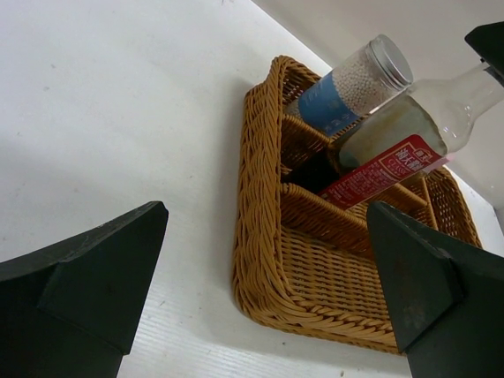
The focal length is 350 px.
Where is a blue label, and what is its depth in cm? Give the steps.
Location: (322, 108)
Endpoints: (311, 87), (337, 131)
Apparent span = √((337 - 311)² + (131 - 87)²) = 51 px
Physical span ≈ 5.5 cm
Distance from the camera = focal length · physical span / apparent span = 350 · 5.5 / 51 = 37.7 cm
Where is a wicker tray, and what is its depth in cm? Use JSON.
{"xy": [306, 276], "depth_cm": 32.5}
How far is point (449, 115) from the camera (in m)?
0.26
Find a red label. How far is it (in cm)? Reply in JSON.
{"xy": [394, 165], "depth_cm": 27.9}
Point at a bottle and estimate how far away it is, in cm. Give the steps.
Location: (426, 124)
Endpoints: (322, 197), (495, 75)
Apparent span = √((495 - 322)² + (197 - 75)²) = 212 px
Physical span ≈ 16.5 cm
Distance from the camera = focal length · physical span / apparent span = 350 · 16.5 / 212 = 27.2 cm
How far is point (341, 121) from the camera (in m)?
0.36
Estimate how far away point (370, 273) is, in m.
0.39
